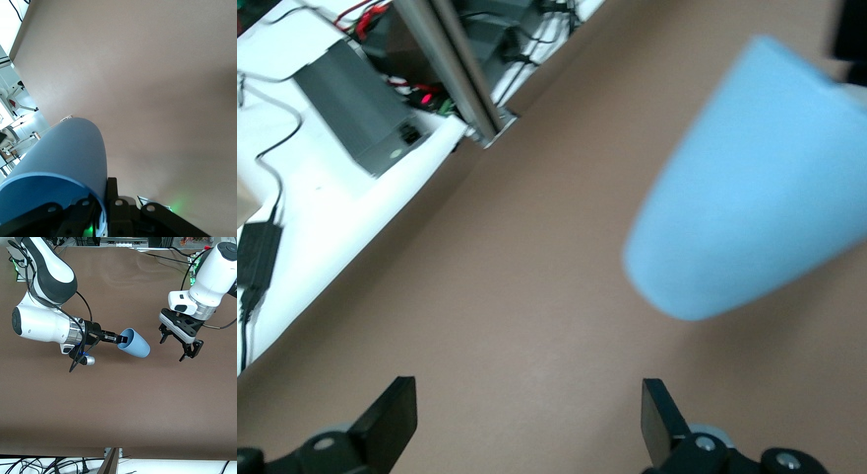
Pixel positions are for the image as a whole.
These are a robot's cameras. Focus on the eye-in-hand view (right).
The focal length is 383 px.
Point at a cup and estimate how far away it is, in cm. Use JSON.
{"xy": [758, 197], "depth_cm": 15.2}
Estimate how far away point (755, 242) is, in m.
0.160
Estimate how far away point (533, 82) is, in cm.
63.5
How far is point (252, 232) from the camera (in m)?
0.614
